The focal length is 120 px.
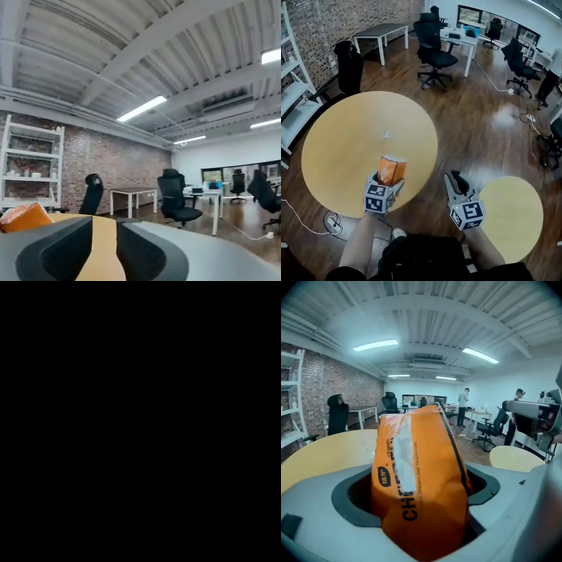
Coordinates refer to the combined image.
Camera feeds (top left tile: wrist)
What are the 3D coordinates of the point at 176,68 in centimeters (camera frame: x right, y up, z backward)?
(71.6, 133.7, -228.3)

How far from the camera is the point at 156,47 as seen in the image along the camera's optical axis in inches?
58.91

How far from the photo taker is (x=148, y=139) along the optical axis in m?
5.226

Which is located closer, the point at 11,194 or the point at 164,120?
the point at 11,194

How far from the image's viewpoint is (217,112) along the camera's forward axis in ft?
10.618

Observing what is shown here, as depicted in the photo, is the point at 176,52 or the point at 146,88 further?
the point at 146,88

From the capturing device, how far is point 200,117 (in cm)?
365.5

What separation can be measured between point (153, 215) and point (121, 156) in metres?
1.962

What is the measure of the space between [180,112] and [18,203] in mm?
4482

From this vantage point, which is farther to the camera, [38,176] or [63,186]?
[63,186]

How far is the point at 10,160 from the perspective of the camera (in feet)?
4.873

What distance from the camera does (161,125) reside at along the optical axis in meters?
4.872

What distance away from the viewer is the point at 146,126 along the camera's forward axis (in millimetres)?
4935

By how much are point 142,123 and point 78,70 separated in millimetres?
2910

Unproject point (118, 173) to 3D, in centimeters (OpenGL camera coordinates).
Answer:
(-62.8, -97.2, -361.4)

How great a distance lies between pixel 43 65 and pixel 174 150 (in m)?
5.894

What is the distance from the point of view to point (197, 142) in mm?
5265
